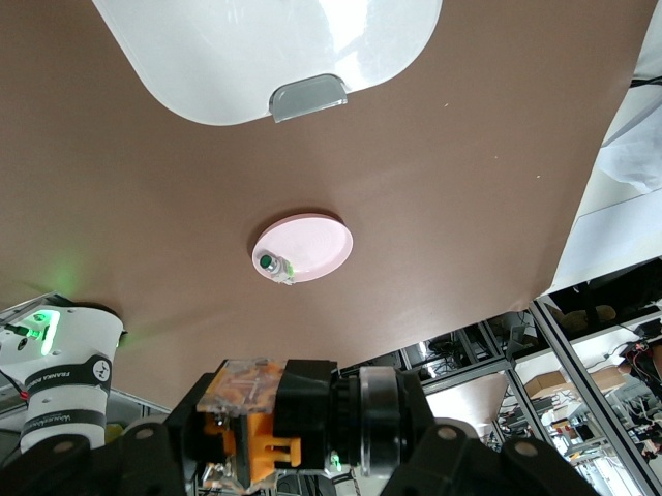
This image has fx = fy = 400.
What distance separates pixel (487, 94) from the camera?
Approximately 56.6 cm.
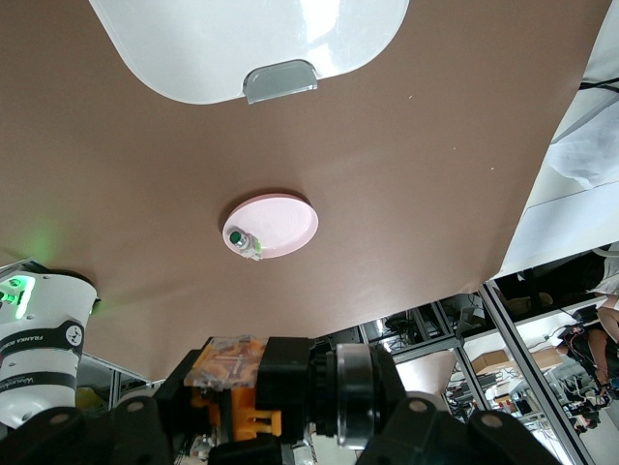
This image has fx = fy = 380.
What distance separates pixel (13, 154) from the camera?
Approximately 48.8 cm.
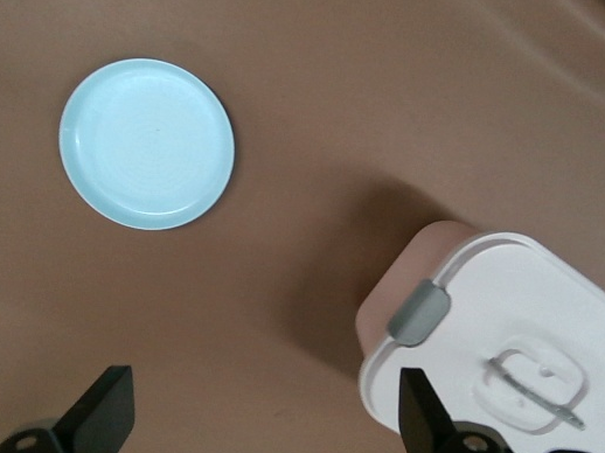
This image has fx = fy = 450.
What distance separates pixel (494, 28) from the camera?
Approximately 51.4 cm.
